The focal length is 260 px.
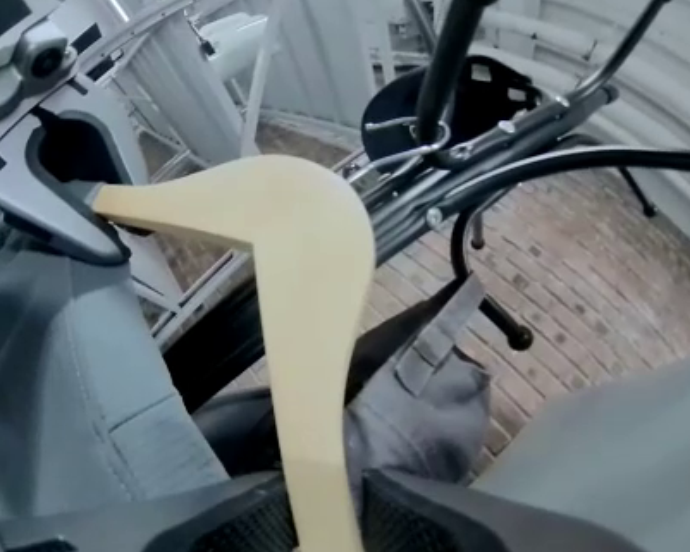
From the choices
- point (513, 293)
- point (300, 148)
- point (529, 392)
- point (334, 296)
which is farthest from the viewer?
point (300, 148)

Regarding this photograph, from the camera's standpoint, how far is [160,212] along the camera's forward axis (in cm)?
10.9

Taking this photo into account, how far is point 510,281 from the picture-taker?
64.0cm

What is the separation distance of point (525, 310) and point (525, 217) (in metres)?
0.321

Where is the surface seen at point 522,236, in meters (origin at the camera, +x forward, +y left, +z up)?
(0.703, -0.516, 0.134)

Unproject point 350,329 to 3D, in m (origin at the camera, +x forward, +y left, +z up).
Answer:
(0.082, -0.002, -0.017)

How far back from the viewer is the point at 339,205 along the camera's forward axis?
0.315 ft

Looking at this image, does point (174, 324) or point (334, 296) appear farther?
point (174, 324)

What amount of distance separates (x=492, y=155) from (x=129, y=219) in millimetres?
222

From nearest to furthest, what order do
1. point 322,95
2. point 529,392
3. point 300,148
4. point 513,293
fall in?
point 529,392 → point 513,293 → point 322,95 → point 300,148

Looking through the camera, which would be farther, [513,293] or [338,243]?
[513,293]

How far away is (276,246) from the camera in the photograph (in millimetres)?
90

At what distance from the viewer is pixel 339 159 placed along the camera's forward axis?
1033 mm

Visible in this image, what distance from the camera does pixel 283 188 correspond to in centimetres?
9.9

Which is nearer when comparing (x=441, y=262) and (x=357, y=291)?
(x=357, y=291)

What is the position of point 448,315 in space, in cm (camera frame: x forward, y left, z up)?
(15.5, -6.4, -2.3)

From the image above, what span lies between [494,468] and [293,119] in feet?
4.781

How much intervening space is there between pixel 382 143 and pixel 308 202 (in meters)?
0.213

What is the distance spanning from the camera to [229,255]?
704 mm

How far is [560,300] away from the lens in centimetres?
58.6

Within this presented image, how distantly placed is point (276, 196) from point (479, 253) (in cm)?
72.0

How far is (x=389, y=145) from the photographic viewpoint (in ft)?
0.882

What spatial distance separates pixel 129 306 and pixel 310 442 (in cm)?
14.3
